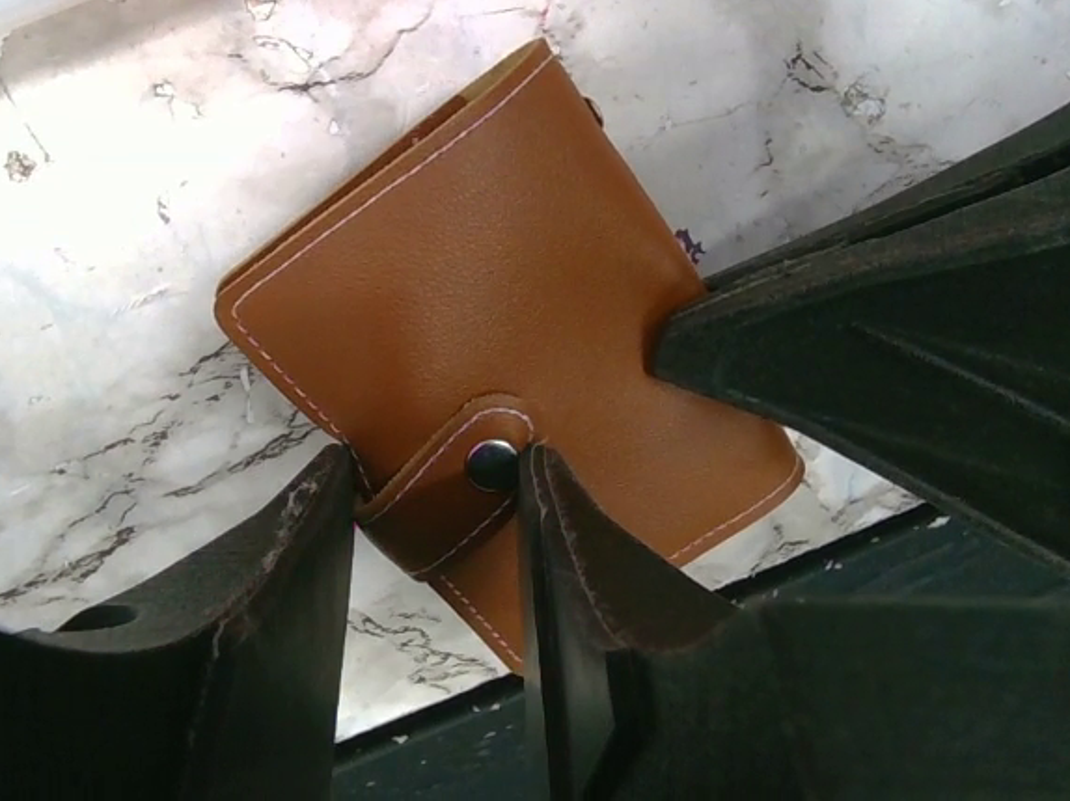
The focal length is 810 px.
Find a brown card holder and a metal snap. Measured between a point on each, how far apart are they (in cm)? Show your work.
Brown card holder: at (452, 308), depth ≈ 13.9 cm
Metal snap: at (491, 461), depth ≈ 14.3 cm
Offset in the image plane ≈ 2.8 cm
Depth offset = 14.3 - 13.9 = 0.4 cm
Total distance = sqrt(offset in the image plane^2 + depth offset^2) = sqrt(2.8^2 + 0.4^2) = 2.8 cm
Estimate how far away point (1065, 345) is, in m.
0.117
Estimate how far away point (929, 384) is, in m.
0.133
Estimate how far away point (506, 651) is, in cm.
16.3
